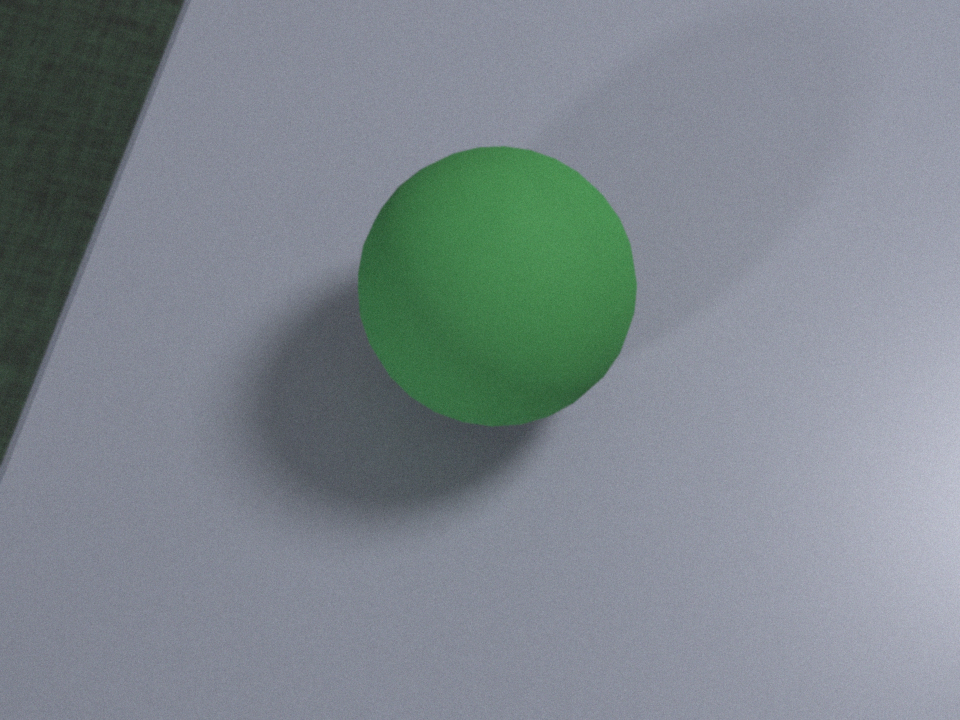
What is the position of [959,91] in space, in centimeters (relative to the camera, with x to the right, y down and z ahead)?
(11.5, -6.5, 41.8)

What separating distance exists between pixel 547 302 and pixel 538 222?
0.050ft

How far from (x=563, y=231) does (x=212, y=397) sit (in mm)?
89

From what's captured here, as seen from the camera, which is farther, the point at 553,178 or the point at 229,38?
the point at 229,38

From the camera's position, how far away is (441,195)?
1.094 feet

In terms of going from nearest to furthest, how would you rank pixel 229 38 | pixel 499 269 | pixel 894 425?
pixel 499 269, pixel 894 425, pixel 229 38

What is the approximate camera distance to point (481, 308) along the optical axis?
1.070ft

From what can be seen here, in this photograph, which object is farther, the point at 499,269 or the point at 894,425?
the point at 894,425

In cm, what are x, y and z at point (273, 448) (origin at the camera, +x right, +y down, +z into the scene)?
(-4.4, 1.9, 36.6)

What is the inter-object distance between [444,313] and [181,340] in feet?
0.245

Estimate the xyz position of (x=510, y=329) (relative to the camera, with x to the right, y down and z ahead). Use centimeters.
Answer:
(0.6, -0.6, 32.7)

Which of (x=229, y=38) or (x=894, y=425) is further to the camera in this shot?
(x=229, y=38)

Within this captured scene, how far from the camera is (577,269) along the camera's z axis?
330mm

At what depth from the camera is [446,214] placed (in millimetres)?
331

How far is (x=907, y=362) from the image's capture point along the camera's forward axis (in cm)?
38.5

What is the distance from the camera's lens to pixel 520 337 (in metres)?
0.328

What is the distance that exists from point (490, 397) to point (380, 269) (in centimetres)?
3.3

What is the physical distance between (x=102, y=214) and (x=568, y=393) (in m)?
0.119

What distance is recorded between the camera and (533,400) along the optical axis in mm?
339

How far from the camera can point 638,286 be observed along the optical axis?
0.389 meters

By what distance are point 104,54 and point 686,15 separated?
1.118 metres

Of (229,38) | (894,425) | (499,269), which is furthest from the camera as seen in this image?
(229,38)

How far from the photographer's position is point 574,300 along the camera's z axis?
0.330 metres
